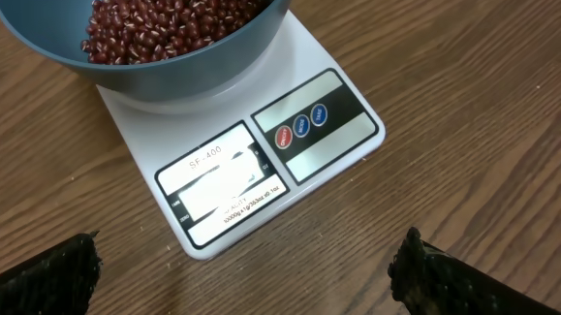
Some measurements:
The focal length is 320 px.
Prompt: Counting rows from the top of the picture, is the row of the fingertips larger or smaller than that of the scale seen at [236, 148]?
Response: larger

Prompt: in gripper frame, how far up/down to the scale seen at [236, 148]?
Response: 2.2 centimeters down

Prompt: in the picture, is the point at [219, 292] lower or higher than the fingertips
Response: lower

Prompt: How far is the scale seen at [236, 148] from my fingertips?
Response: about 11.3 centimeters

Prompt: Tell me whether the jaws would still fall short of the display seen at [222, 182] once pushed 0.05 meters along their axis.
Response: yes

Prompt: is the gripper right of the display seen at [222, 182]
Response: yes

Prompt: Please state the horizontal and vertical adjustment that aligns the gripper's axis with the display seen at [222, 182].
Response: 1.8 centimeters to the left, 3.8 centimeters down

